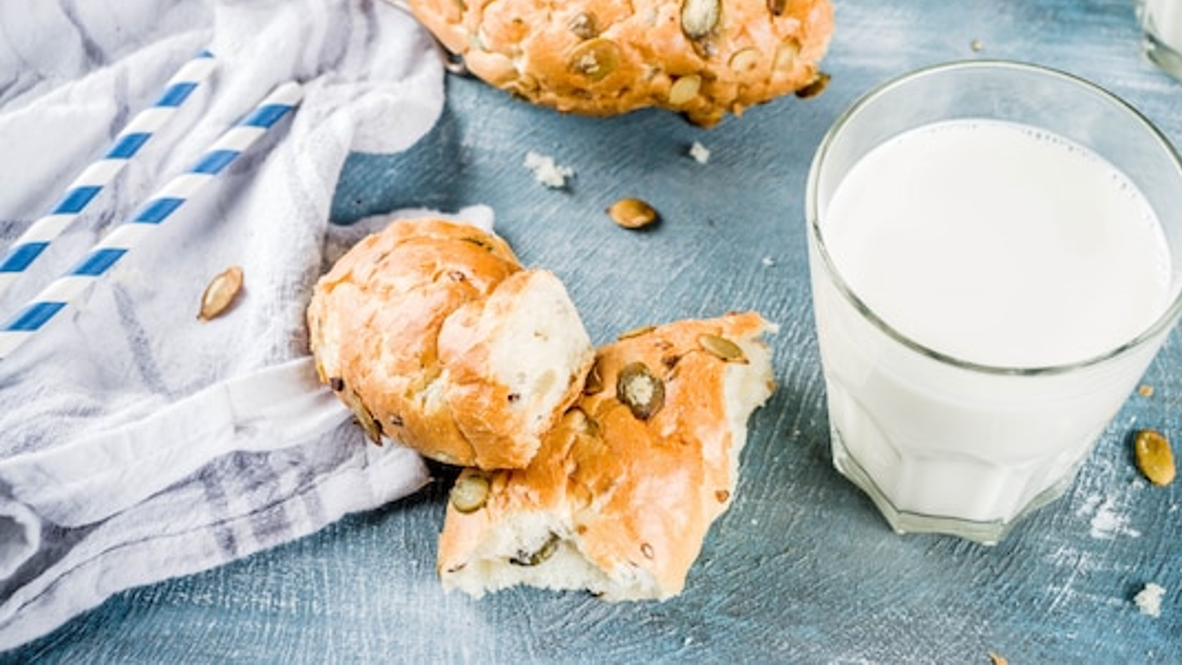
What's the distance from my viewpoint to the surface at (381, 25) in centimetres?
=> approximately 60.3 centimetres
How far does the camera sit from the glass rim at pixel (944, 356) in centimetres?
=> approximately 44.7 centimetres
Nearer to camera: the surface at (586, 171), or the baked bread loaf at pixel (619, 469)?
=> the baked bread loaf at pixel (619, 469)
